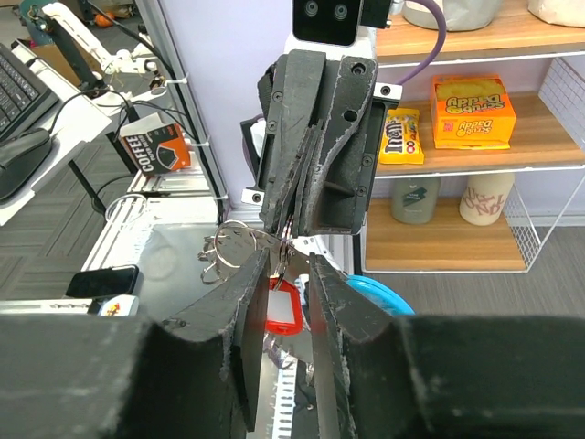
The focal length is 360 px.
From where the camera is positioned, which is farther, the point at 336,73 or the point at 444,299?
the point at 444,299

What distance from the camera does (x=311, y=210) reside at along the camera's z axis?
14.7 cm

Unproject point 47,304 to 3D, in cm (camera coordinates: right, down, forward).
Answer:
(-48.6, 16.7, 69.7)

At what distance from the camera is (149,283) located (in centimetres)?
73.5

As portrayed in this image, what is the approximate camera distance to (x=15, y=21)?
3.56 metres

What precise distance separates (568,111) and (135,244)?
850 millimetres

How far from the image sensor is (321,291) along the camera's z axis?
99 millimetres

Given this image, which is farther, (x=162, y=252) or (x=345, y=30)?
(x=162, y=252)

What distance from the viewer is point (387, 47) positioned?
1.352ft

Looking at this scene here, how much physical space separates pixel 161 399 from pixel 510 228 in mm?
816

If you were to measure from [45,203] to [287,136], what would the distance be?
254.8 centimetres

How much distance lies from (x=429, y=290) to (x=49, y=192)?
2459mm

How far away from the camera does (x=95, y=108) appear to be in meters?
0.44

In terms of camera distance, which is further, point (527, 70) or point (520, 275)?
point (520, 275)

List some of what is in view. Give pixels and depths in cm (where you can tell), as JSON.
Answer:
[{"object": "silvery keyring", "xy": [229, 249]}, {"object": "hanging red-headed key", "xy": [284, 309], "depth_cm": 17.9}]

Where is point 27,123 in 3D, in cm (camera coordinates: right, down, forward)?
(-35.5, -12.7, 47.2)

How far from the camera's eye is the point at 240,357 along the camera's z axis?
0.239 ft

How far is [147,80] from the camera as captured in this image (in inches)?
43.43
